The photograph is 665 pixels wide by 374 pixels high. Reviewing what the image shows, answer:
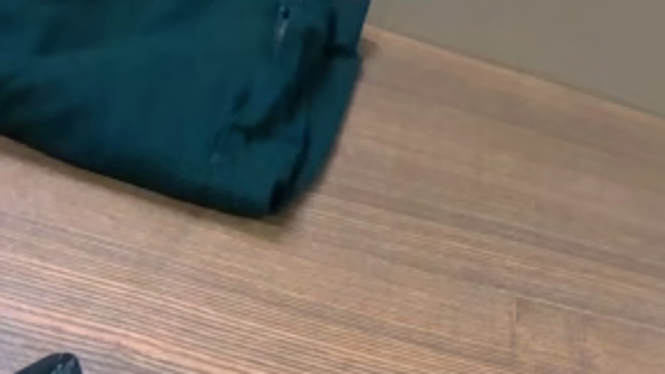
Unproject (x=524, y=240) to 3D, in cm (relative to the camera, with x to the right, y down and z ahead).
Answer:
(10.9, 3.1, 42.2)

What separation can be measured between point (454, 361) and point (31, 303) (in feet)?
0.57

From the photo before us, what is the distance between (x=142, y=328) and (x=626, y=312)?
0.787 ft

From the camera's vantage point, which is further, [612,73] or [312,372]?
[612,73]

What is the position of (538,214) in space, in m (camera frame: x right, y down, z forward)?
(0.124, 0.017, 0.444)

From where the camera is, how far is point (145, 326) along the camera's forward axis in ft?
1.05

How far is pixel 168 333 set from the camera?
12.63 inches

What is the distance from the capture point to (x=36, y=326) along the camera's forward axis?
31.1cm

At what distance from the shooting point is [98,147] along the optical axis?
38.2 centimetres

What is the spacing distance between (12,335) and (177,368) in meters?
0.06

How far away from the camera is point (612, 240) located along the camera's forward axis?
0.44 metres

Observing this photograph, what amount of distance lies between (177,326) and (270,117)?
132 mm

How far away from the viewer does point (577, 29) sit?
57.2cm

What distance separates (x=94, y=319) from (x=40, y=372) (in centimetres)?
23.4

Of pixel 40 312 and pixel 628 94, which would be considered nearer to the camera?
pixel 40 312

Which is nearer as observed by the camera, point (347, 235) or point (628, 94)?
point (347, 235)

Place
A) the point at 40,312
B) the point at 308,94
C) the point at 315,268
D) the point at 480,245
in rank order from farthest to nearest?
the point at 308,94
the point at 480,245
the point at 315,268
the point at 40,312

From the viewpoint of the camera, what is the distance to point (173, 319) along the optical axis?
1.070 ft

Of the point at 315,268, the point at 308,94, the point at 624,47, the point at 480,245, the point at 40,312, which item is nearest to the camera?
the point at 40,312

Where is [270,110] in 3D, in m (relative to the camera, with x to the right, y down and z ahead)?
(-0.031, -0.041, 0.412)

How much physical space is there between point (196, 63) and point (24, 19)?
0.11 metres

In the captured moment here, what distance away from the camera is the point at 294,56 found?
1.454 ft

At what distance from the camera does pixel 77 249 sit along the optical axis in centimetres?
34.7
